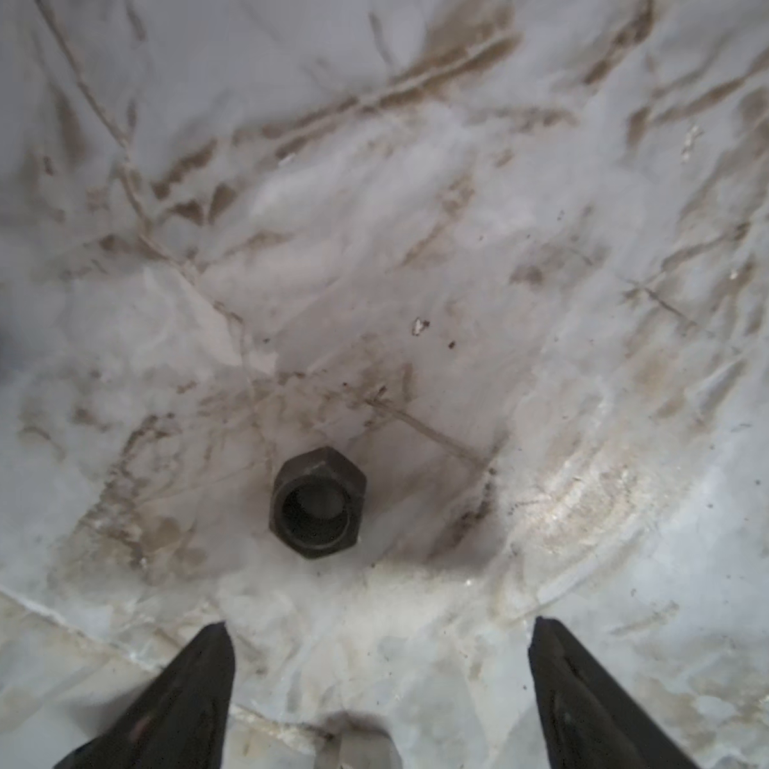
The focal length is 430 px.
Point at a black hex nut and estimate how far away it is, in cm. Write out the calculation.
Position in the image: (297, 521)
Endpoints: (272, 496), (361, 508)
Apparent size = √((361 - 272)² + (508 - 496)²) = 90 px
True size ≈ 2.0 cm
Depth = focal length · true size / apparent size = 430 · 2.0 / 90 = 9.6 cm
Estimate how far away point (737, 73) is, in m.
0.084
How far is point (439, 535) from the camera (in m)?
0.111
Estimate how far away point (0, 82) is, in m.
0.087
